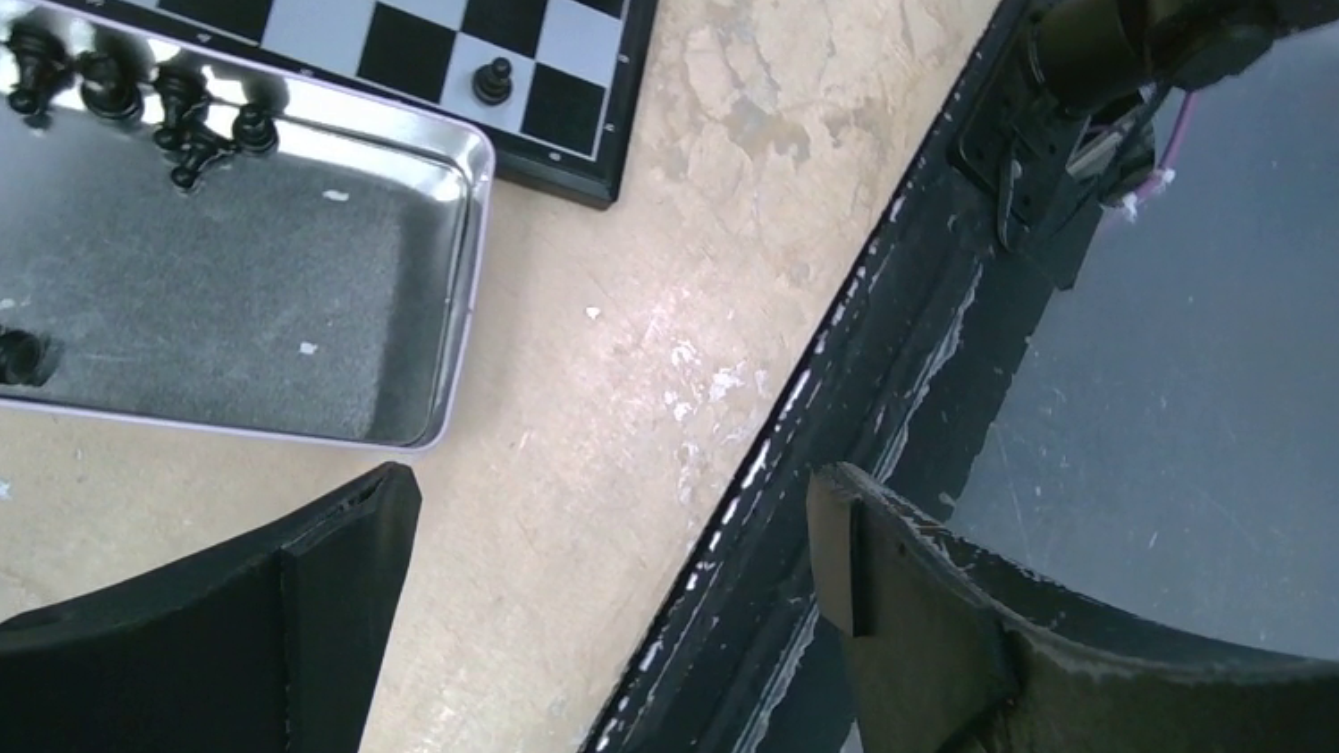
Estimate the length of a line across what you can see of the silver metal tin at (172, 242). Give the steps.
Physical size ≈ 12.2 cm
Edges: (152, 418), (195, 49)
Size in the image = √((195 - 152)² + (418 - 49)²) = 371 px
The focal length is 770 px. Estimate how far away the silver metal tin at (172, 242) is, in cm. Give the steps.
Distance from the camera = focal length × physical size / size in the image = 770 × 12.2 / 371 = 25.3 cm
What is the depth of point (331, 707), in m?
0.107
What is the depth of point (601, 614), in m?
0.322
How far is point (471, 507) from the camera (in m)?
0.304
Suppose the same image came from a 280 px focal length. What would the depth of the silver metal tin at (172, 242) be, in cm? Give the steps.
Distance from the camera = focal length × physical size / size in the image = 280 × 12.2 / 371 = 9.2 cm
